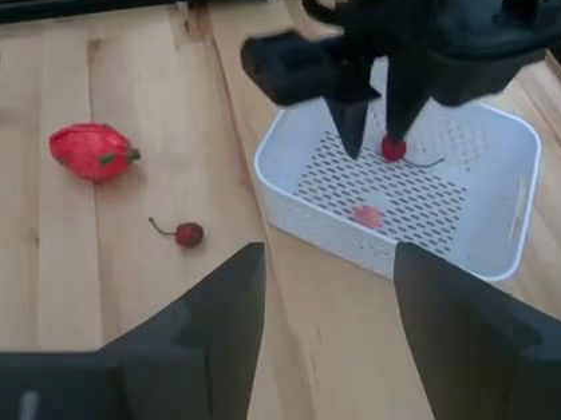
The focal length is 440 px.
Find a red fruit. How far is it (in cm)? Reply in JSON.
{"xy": [94, 151], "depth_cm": 35.8}
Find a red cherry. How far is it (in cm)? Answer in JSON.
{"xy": [388, 154], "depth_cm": 40.6}
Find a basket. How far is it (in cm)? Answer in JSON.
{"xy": [454, 205], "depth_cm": 39.4}
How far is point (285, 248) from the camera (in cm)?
36.7
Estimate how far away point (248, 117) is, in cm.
43.4
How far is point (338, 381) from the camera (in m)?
0.318
